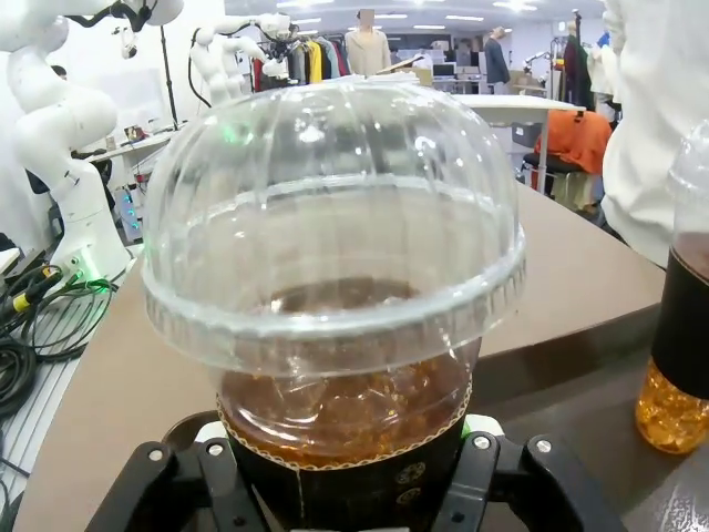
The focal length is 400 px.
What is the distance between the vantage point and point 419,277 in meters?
0.079

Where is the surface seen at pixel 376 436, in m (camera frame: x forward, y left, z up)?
(0.084, -0.005, -0.035)

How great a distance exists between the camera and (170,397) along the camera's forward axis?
0.854ft

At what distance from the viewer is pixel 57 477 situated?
18.9cm

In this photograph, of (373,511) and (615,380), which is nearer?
(373,511)

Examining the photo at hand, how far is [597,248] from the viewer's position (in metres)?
0.395

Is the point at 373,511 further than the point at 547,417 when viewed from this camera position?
No

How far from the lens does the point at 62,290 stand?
65.2cm

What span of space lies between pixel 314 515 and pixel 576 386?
209 millimetres

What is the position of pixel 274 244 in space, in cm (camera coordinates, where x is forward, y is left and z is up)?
(7.8, 1.6, 0.6)

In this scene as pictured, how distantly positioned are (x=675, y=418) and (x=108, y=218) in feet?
3.020

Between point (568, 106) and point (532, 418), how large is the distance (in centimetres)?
222.7

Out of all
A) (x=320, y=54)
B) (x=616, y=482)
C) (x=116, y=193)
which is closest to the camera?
(x=616, y=482)

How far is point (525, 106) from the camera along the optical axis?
186.0 cm

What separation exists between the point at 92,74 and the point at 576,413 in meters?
3.042

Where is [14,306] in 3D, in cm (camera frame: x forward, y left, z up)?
(57.6, 66.5, -5.7)

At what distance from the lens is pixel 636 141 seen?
413 mm

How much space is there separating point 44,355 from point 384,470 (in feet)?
2.253

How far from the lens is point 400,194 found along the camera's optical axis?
7.9 centimetres

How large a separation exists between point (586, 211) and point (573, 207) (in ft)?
0.444

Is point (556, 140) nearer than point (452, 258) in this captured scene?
No

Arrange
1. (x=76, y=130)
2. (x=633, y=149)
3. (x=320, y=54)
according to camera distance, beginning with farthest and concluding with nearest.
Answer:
(x=320, y=54) > (x=76, y=130) > (x=633, y=149)

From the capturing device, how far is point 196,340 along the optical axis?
7.6cm
